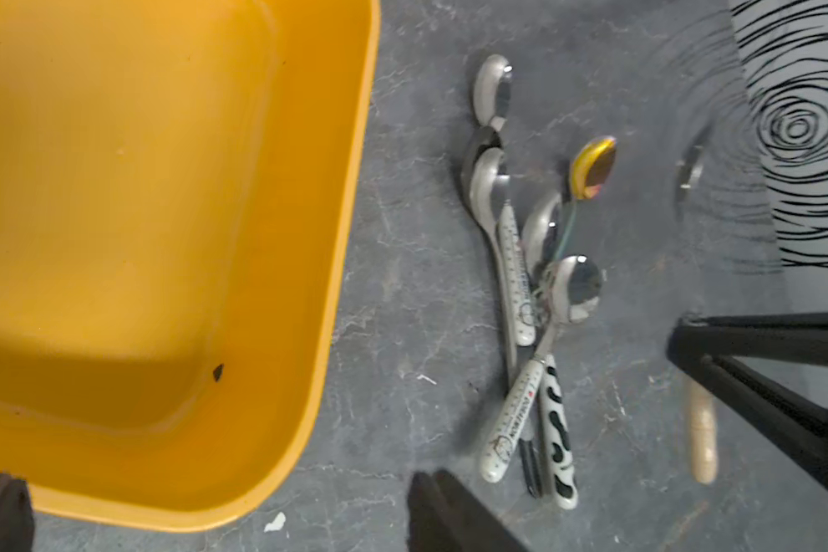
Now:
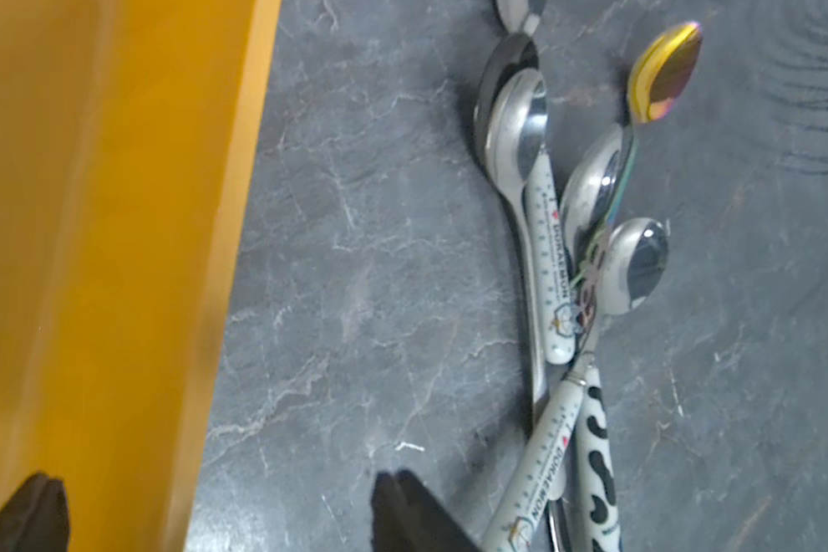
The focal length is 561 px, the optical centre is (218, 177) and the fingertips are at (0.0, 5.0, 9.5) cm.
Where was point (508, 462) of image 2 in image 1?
[492, 406]
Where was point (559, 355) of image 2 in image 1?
[524, 338]
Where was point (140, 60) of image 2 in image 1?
[290, 114]
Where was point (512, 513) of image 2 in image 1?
[495, 434]
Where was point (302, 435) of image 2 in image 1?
[361, 352]
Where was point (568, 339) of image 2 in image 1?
[530, 328]
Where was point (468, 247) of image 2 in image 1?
[461, 258]
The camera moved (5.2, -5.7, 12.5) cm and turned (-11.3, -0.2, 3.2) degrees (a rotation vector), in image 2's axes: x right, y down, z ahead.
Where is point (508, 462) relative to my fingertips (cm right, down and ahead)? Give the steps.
Same point in image 1: (492, 406)
Lens distortion: small
Without the rotation = (492, 406) rotated by (11.3, 0.2, -3.2) degrees = (488, 271)
Disparity in y = 271 - 462 = -191 px
Pixels from centre = 271 - 177 = 94 px
Depth = (focal length × move down - pixels from centre × move ahead) / disparity = (561 × (-5.7) - 94 × 12.5) / (-191) = (-3197.7 - 1175) / (-191) = -4372.7 / (-191) = 22.9 cm
Right of the camera ≈ 11.9 cm
Down from the camera ≈ 10.9 cm
From the fingertips = (right, down, depth) - fingertips = (11.9, 10.9, 22.9) - (0.0, 5.0, 9.5) = (11.9, 5.9, 13.4) cm
Between the fingers? no
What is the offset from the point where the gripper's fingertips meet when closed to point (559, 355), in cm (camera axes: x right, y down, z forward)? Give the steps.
Same point in image 1: (524, 338)
Lens distortion: small
Without the rotation = (524, 338) rotated by (11.3, 0.2, -3.2) degrees = (522, 207)
Disparity in y = 207 - 355 = -148 px
Pixels from centre = 207 - 177 = 30 px
Depth = (focal length × move down - pixels from centre × move ahead) / disparity = (561 × (-5.7) - 30 × 12.5) / (-148) = (-3197.7 - 375) / (-148) = -3572.7 / (-148) = 24.1 cm
Right of the camera ≈ 14.7 cm
Down from the camera ≈ 7.2 cm
From the fingertips = (right, down, depth) - fingertips = (14.7, 7.2, 24.1) - (0.0, 5.0, 9.5) = (14.7, 2.2, 14.6) cm
Between the fingers? no
